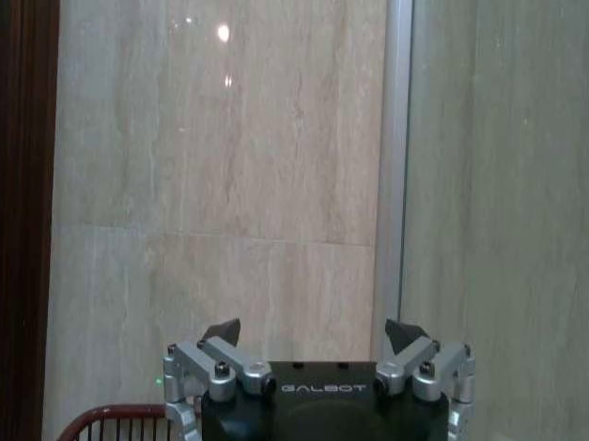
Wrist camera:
The surface at (x=349, y=320) is further than the surface at (x=178, y=378) by how much, in cm? Digits only. 37
The surface at (x=42, y=390) is how far from the camera, in cm? Digits only. 43
What's the camera depth reading for the surface at (x=399, y=193), in cm? Digits only. 49
How far into the scene is the surface at (x=305, y=291), counting from the camera, in cm? Digits only. 50
From where this photo was taken, how far away is the surface at (x=22, y=179), in cm? Digits only. 42
distance from camera to the surface at (x=342, y=347), in cm? Digits only. 51
Can you measure the surface at (x=399, y=193) to the surface at (x=42, y=390), in cm? Digits only. 58
